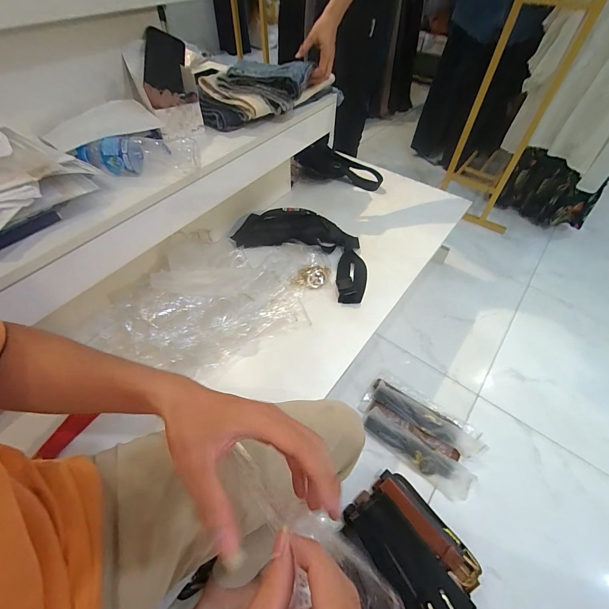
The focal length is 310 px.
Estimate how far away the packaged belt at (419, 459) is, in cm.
85.2
